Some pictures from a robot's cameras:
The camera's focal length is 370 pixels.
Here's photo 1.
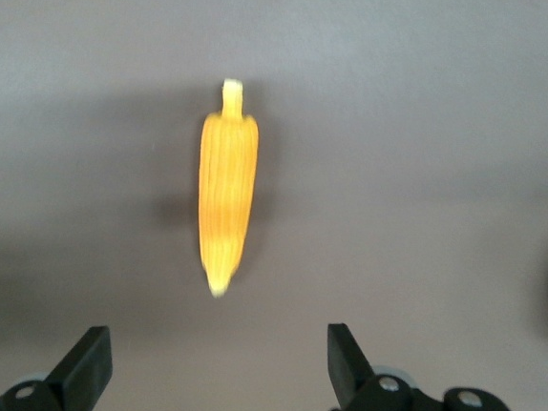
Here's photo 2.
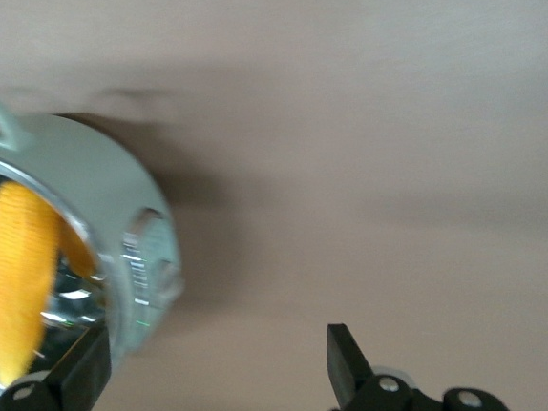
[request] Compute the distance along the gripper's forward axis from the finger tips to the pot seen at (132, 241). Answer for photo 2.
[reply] about 12.6 cm
